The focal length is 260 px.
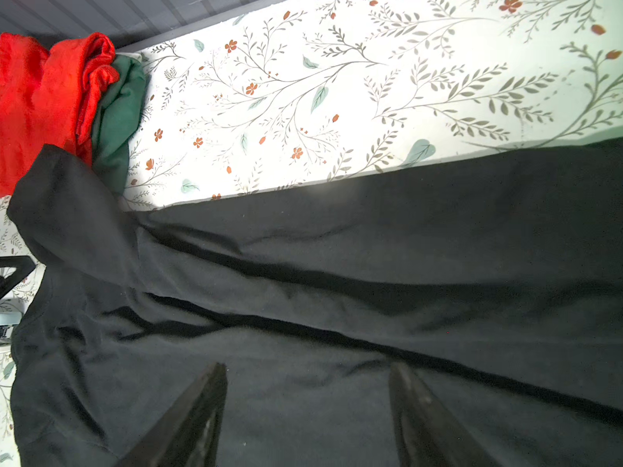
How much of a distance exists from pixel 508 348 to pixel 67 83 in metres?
0.535

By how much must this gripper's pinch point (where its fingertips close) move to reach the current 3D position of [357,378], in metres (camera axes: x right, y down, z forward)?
(0.039, 0.062, 0.121)

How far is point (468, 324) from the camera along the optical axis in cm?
19.7

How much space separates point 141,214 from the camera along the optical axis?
0.330 m

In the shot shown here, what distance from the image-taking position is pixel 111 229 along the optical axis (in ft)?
0.960

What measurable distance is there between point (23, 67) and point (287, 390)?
0.558m

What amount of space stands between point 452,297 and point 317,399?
5.32 inches

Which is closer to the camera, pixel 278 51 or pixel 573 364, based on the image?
pixel 573 364

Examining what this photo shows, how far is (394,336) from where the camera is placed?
8.38 inches

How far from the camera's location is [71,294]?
355 mm

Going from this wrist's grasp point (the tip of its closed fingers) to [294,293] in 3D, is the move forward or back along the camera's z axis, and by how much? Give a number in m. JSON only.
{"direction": "forward", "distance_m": 0.142}

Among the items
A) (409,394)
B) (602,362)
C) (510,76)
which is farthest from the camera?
(510,76)

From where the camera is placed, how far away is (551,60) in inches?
8.16

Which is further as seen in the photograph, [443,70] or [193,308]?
[193,308]

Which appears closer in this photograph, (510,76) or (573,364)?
(573,364)

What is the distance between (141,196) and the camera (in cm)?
34.2

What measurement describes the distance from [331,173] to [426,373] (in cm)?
17.7

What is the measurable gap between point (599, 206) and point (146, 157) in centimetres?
46.2

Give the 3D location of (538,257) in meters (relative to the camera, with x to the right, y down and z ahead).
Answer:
(0.162, 0.016, 0.190)

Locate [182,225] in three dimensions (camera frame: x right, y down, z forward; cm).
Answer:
(-15.2, -0.9, 30.8)

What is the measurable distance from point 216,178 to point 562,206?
31.6cm

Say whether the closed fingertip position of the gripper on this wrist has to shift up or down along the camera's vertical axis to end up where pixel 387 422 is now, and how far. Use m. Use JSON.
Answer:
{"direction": "down", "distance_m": 0.087}

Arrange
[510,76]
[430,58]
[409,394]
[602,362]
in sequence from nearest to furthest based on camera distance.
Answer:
[409,394], [602,362], [510,76], [430,58]

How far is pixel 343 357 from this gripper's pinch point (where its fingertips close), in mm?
139

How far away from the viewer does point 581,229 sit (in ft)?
0.604

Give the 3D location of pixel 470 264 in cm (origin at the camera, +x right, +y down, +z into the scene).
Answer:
(12.1, 2.2, 20.3)

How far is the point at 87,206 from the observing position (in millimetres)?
296
